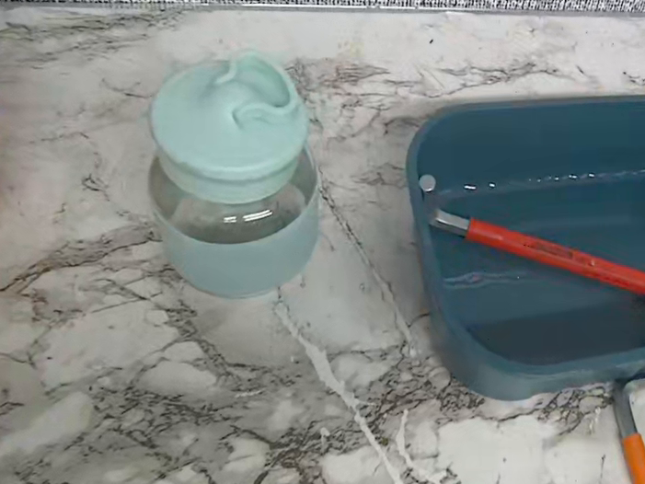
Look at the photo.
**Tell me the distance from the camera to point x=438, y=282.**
30.4 cm

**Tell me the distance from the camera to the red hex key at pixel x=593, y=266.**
35.2 cm

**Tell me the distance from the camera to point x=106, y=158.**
41.2 cm

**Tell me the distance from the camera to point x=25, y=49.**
45.7 cm

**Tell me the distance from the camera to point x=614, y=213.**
38.5 cm

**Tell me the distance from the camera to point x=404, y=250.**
37.5 cm

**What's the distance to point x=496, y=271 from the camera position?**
36.5 cm

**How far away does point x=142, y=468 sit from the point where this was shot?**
32.4 cm

